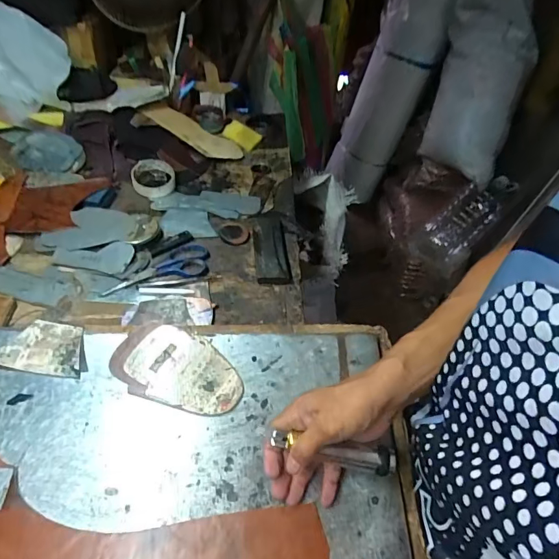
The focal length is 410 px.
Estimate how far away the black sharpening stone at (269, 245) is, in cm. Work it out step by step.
Endpoints: (263, 215), (276, 285)
Actual size ~ 12.5 cm
Apparent size = sqrt((276 - 263)**2 + (285 - 215)**2) = 71 px
Depth = focal length * actual size / apparent size = 410 * 12.5 / 71 = 72.2 cm
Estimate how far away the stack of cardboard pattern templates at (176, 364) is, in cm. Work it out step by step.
Endpoints: (114, 351), (243, 392)
Actual size ~ 17.5 cm
Apparent size = sqrt((243 - 114)**2 + (392 - 351)**2) = 135 px
Depth = focal length * actual size / apparent size = 410 * 17.5 / 135 = 53.1 cm
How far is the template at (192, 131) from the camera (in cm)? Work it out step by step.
Endpoints: (145, 108), (238, 159)
Actual size ~ 24.5 cm
Apparent size = sqrt((238 - 145)**2 + (159 - 108)**2) = 106 px
Depth = focal length * actual size / apparent size = 410 * 24.5 / 106 = 94.8 cm
